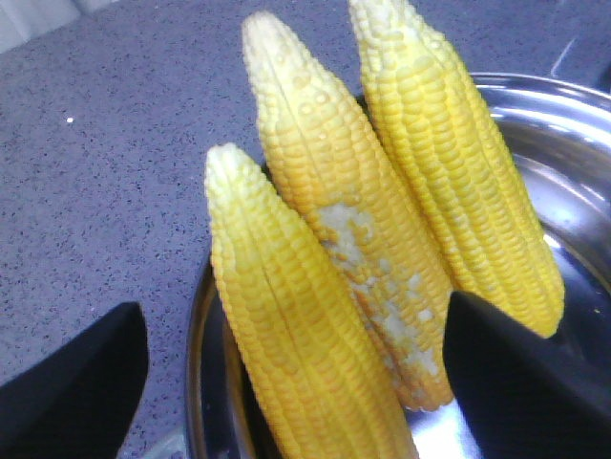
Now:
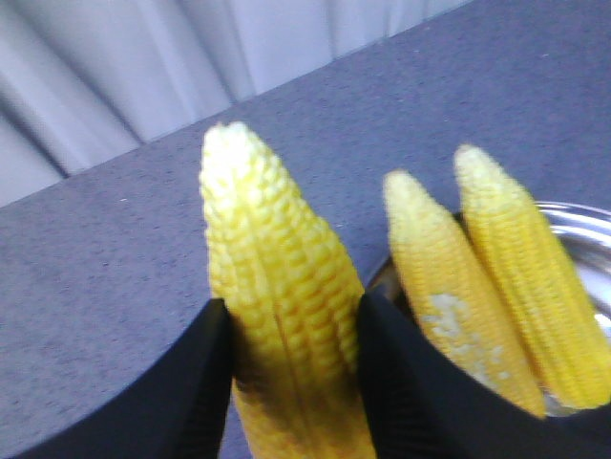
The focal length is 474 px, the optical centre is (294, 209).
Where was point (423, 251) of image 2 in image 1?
[303, 138]
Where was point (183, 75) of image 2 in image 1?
out of view
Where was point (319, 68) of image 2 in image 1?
out of view
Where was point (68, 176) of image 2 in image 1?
out of view
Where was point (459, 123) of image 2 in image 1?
hidden
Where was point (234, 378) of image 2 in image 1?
on the gripper
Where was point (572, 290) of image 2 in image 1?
[513, 183]
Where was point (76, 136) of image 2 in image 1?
out of view
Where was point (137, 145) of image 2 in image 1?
out of view
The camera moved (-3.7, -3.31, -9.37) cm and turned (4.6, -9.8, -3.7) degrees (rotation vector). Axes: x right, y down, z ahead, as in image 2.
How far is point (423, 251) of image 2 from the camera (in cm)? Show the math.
In image 1: (303, 138)
Lens distortion: small
Corrected for the turn = (303, 138) rotated by (-4.6, 9.8, 3.7) degrees = (388, 179)
Shift in y = 179 − 251 = -72 px
Pixels from centre = 179 − 209 = -30 px
Depth = (focal length × move down − pixels from centre × move ahead) / shift = (474 × (-3.31) − (-30) × (-9.37)) / (-72) = (-1568.94 − 281.1) / (-72) = -1850.04 / (-72) = 25.7 cm
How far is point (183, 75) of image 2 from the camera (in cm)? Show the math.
In image 1: out of view, so can't triangulate
Estimated depth ≈ 49.0 cm
